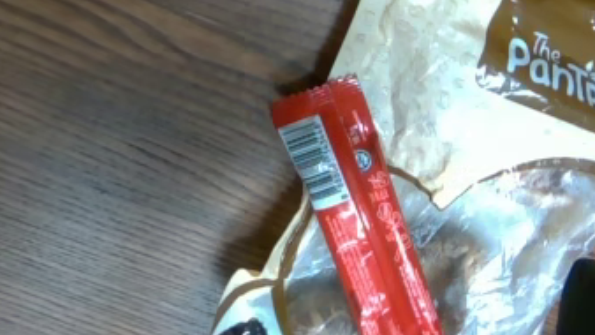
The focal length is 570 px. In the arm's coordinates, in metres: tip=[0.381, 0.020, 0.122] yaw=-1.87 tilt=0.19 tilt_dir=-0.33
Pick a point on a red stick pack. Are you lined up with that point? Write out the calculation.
Red stick pack: at (324, 124)
Where the gripper would land: (243, 91)
Offset right in the image ≈ 0.028 m
Offset up in the image ≈ -0.007 m
Image right, in the arm's axes = (cos(yaw), sin(yaw)) = (cos(-1.87), sin(-1.87)) = (-0.295, -0.956)
Image up, in the arm's axes = (-sin(yaw), cos(yaw)) = (0.956, -0.295)
Move = offset right × image right + offset up × image up = 0.028 × (-0.295, -0.956) + (-0.007) × (0.956, -0.295) = (-0.015, -0.025) m
Goal = tip + move = (0.381, 0.020) + (-0.015, -0.025) = (0.366, -0.005) m
Length of the move = √((-0.015)² + (-0.025)²) = 0.029 m
Lined up (within 0.02 m)? 0.029 ≥ 0.02, so no
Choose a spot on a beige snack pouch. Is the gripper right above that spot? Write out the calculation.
Beige snack pouch: at (558, 80)
Where the gripper would land: (243, 91)
Offset right in the image ≈ 0.106 m
Offset up in the image ≈ 0.012 m
Image right, in the arm's axes = (cos(yaw), sin(yaw)) = (cos(-1.87), sin(-1.87)) = (-0.295, -0.956)
Image up, in the arm's axes = (-sin(yaw), cos(yaw)) = (0.956, -0.295)
Move = offset right × image right + offset up × image up = 0.106 × (-0.295, -0.956) + 0.012 × (0.956, -0.295) = (-0.020, -0.105) m
Goal = tip + move = (0.381, 0.020) + (-0.020, -0.105) = (0.361, -0.085) m
Length of the move = √((-0.020)² + (-0.105)²) = 0.107 m
Lined up (within 0.02 m)? 0.107 ≥ 0.02, so no
